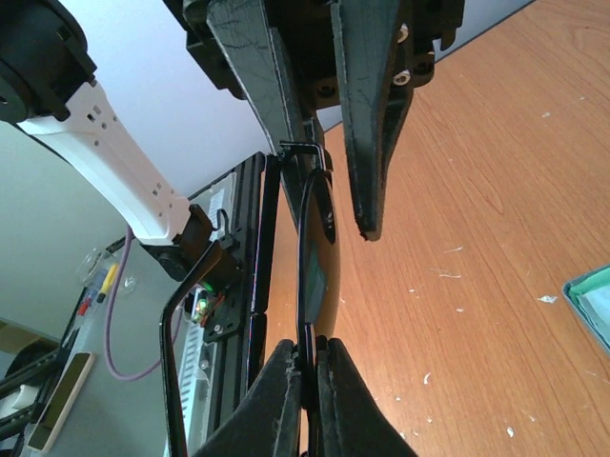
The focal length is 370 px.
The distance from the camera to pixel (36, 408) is 687mm.
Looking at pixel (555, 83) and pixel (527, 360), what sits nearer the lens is pixel (527, 360).
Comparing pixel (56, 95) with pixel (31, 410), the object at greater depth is pixel (31, 410).
